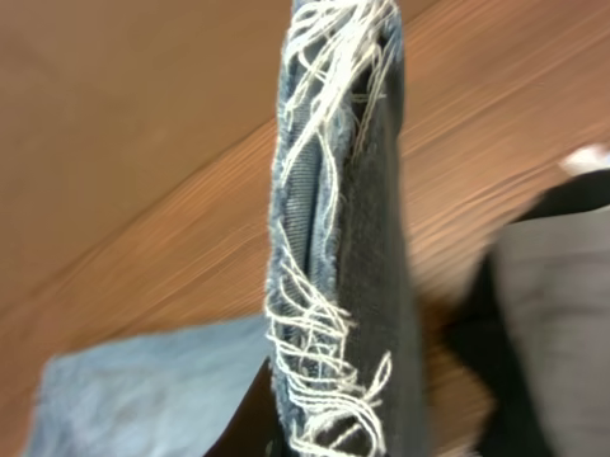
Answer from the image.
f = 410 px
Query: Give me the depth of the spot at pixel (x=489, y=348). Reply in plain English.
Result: 37.1cm from the camera.
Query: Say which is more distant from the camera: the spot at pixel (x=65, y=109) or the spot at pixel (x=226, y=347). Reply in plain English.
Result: The spot at pixel (x=226, y=347) is further away.
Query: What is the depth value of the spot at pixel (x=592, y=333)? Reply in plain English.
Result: The camera is 33.4cm from the spot at pixel (x=592, y=333).
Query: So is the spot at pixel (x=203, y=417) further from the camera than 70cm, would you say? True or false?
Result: False
